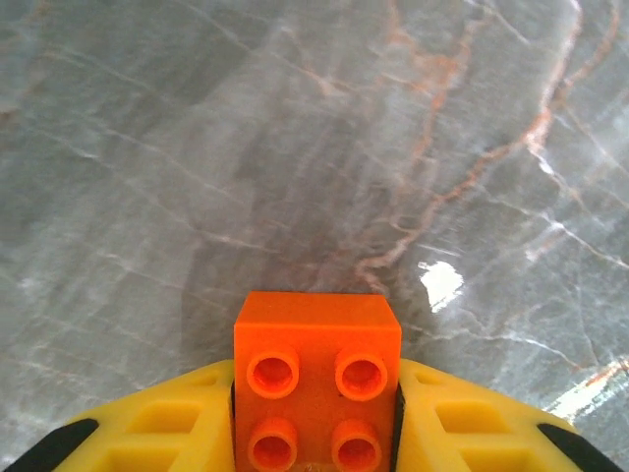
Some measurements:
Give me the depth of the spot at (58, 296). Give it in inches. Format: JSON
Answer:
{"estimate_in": 3.6}
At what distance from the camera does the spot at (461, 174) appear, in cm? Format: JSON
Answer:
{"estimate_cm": 8.8}
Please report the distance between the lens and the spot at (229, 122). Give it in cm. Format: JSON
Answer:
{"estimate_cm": 8.4}
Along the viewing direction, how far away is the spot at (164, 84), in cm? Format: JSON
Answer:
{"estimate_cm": 8.3}
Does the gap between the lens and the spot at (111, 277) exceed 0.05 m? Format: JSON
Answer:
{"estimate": true}
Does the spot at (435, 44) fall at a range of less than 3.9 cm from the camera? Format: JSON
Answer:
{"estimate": false}
